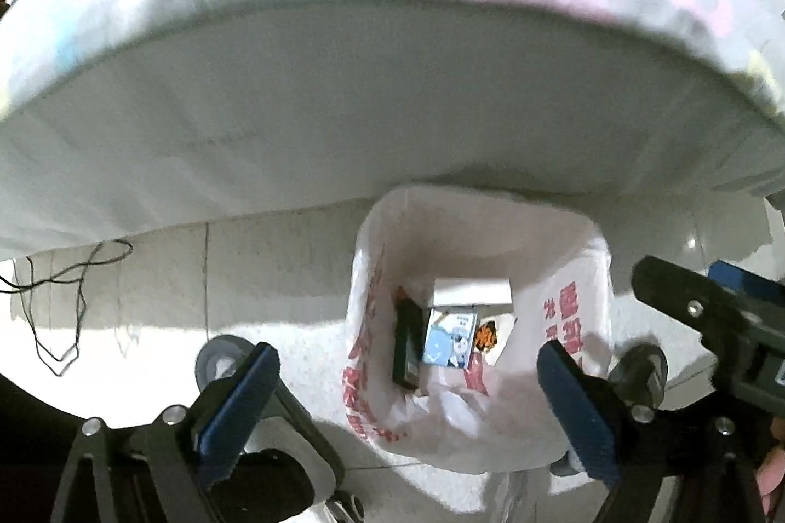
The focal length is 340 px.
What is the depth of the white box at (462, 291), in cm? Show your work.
Real size ≈ 9.6 cm
Endpoints: (432, 292), (510, 291)
Size in the image = √((510 - 432)² + (292 - 291)²) = 78 px
Distance from the camera = focal length × real size / size in the image = 340 × 9.6 / 78 = 41.8 cm
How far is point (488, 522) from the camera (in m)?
0.40
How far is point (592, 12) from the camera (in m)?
0.09
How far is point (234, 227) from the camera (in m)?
0.48
